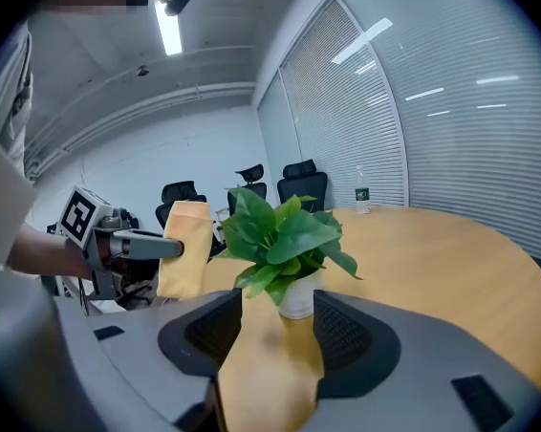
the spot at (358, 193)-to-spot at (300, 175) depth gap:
0.83 m
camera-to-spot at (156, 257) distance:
0.17 m
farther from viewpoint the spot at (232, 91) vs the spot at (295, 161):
the spot at (232, 91)
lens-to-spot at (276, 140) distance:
2.06 m
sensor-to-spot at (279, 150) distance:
2.08 m
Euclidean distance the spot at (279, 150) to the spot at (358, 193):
1.73 m
